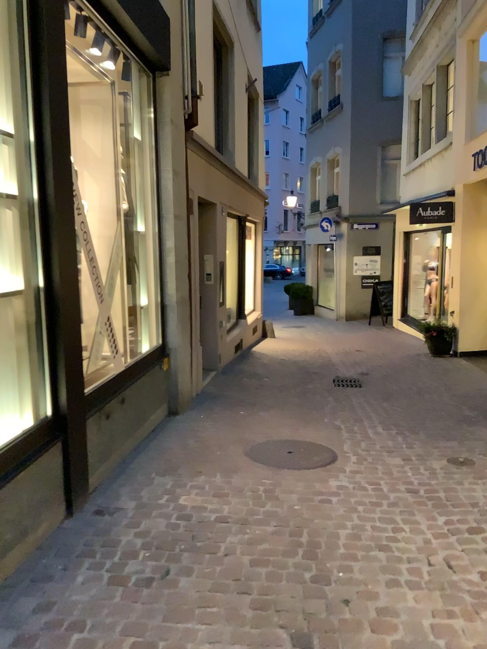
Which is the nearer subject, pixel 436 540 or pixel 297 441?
pixel 436 540

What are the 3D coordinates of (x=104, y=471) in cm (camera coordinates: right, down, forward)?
(-91, 102, 355)

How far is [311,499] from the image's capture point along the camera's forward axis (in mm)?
3246

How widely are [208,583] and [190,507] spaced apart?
77cm

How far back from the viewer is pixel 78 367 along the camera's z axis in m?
3.06

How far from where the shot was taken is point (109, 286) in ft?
12.3

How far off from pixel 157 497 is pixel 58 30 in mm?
2638

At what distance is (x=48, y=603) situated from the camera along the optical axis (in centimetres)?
218

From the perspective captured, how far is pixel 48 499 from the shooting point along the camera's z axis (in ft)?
9.12

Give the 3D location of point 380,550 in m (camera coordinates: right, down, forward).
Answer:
(0.68, 1.15, 2.65)

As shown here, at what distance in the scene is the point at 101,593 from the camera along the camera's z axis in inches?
88.8

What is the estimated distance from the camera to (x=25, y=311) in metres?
2.85

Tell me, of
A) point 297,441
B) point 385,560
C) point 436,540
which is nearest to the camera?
point 385,560

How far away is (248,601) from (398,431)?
112 inches

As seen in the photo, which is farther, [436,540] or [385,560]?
[436,540]

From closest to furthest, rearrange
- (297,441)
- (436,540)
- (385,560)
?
(385,560), (436,540), (297,441)

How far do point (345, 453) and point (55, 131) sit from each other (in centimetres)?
297

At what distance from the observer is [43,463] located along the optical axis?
275 cm

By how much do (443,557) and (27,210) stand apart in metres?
2.69

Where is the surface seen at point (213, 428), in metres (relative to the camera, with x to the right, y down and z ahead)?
(-0.26, 0.98, 4.77)

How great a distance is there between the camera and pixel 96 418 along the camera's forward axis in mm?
3428

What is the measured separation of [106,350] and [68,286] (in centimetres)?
96
